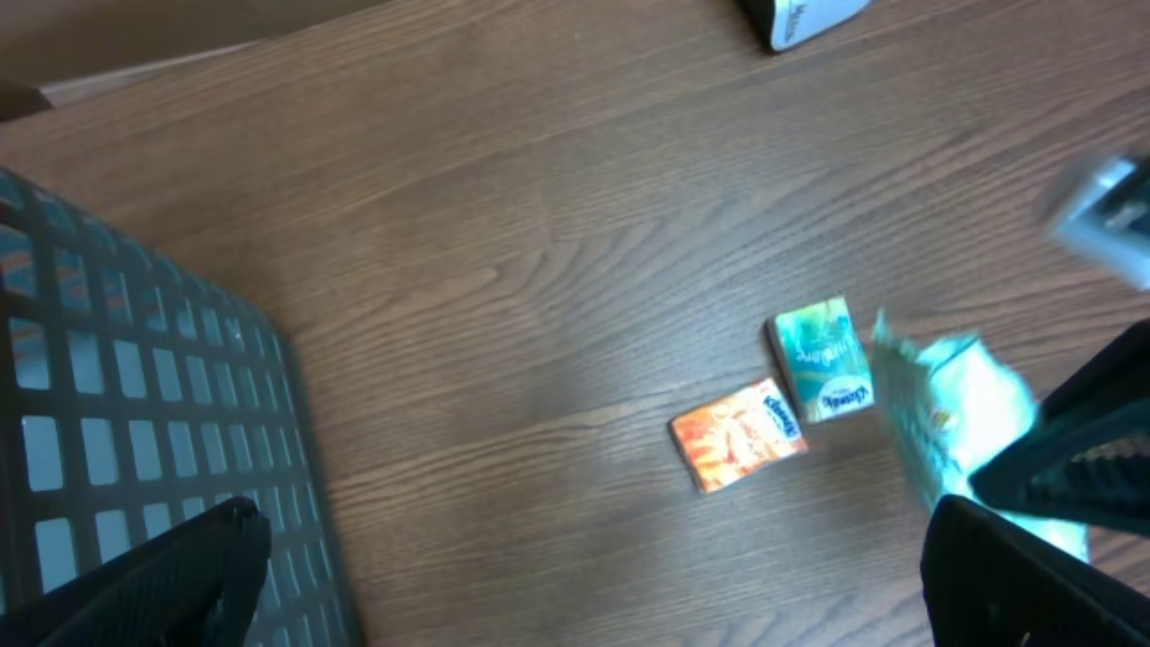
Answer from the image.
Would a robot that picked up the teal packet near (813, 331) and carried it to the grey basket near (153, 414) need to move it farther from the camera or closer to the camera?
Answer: closer
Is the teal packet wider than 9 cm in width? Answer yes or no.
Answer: No
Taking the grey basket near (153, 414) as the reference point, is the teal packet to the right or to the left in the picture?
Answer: right
